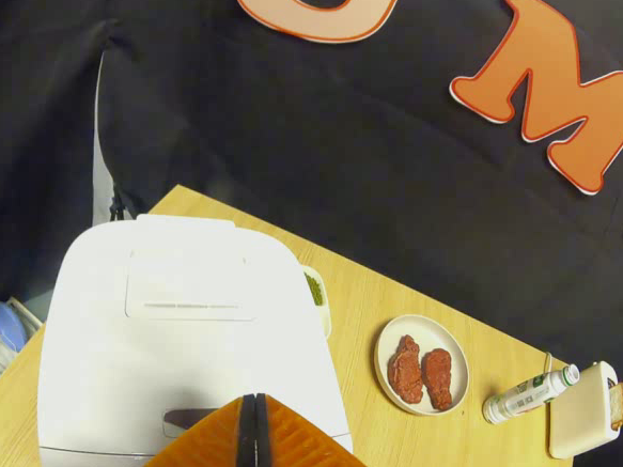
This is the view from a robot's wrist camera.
The pale wooden table @ (422, 460) and the spot at (373, 75) differ in depth, and the closer of them is the pale wooden table @ (422, 460).
Comparing the spot at (18, 406) and the spot at (518, 401), the smaller distance from the camera belongs to the spot at (18, 406).
The camera's distance to the spot at (434, 152) comes out to 55.8 cm.
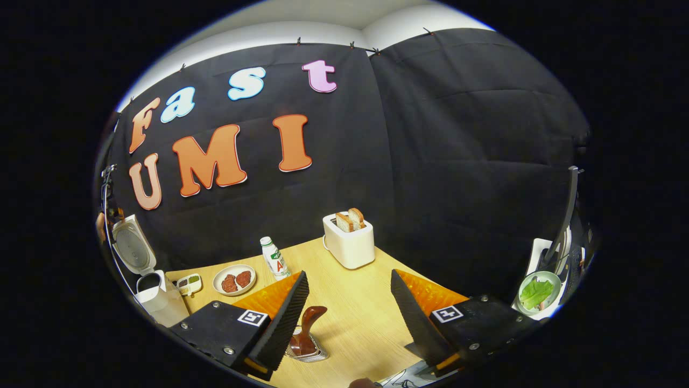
The spot at (454, 196) and the white toaster @ (349, 240) differ in depth, and the closer of them is the white toaster @ (349, 240).
Comparing the small bottle @ (274, 258) and the spot at (401, 163), the smaller distance from the camera belongs to the small bottle @ (274, 258).
The camera's distance to the spot at (377, 177) comes out to 97.3 cm.
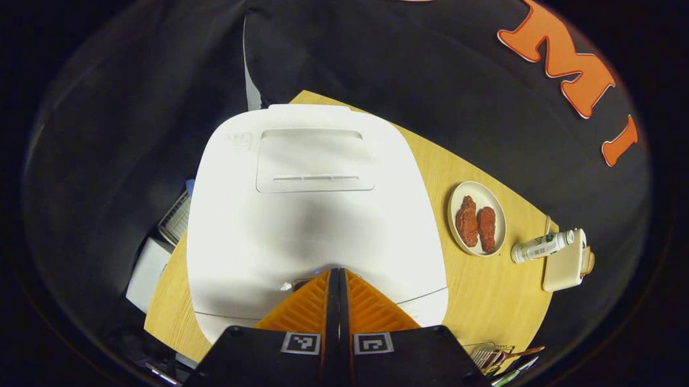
The spot at (206, 329) and the pale wooden counter @ (492, 292) differ in depth, and the closer of them is the spot at (206, 329).
Comparing the spot at (372, 103) and the spot at (218, 251), the smaller distance from the camera belongs to the spot at (218, 251).
The camera's distance to the spot at (251, 71) comes out to 63.5 cm.
